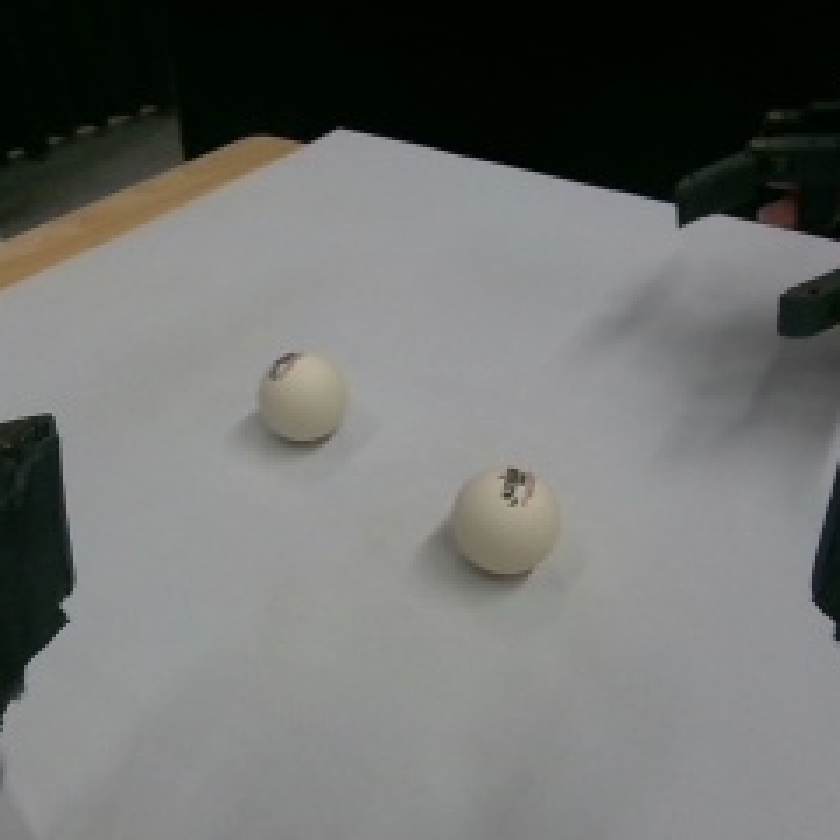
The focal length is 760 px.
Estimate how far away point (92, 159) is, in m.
2.150
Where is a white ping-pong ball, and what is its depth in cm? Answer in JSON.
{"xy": [509, 512], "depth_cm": 26.8}
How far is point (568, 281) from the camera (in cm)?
46.9
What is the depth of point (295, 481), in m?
0.331
